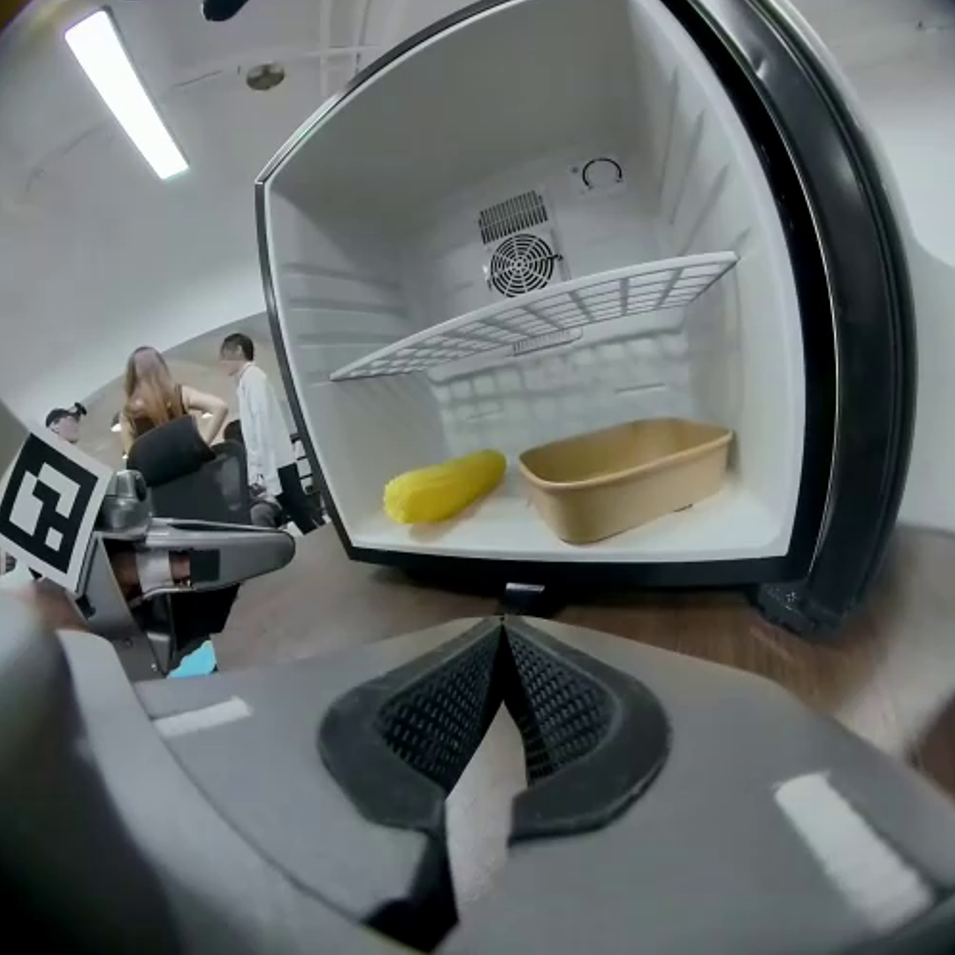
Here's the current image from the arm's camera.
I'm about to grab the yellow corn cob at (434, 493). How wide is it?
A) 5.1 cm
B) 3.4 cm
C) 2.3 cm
A
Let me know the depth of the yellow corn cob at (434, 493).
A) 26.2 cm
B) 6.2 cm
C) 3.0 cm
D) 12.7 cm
A
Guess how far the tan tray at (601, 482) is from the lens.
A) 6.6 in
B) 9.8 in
A
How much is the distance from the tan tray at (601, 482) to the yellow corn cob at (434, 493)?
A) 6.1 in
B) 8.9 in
A
